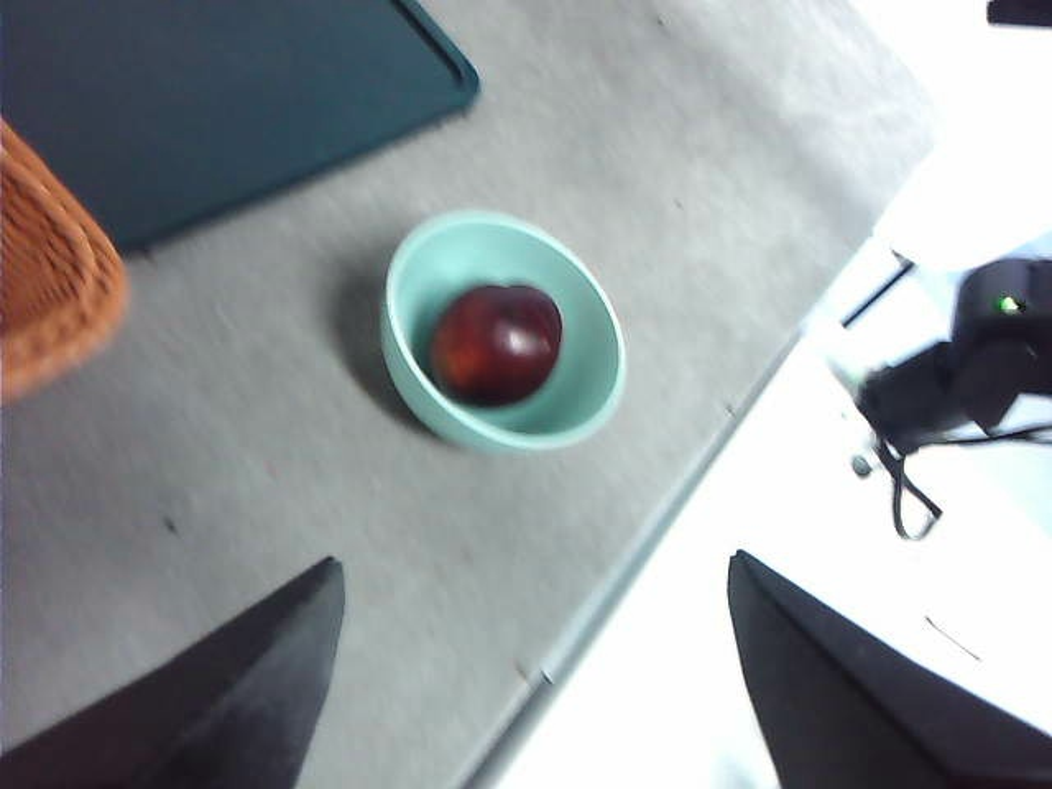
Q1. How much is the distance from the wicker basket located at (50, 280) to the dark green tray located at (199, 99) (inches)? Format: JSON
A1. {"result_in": 6.1}

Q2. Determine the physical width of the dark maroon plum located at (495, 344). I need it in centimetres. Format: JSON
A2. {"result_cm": 6.1}

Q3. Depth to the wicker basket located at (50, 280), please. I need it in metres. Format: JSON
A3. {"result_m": 0.255}

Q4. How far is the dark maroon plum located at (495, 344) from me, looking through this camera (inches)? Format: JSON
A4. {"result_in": 13.2}

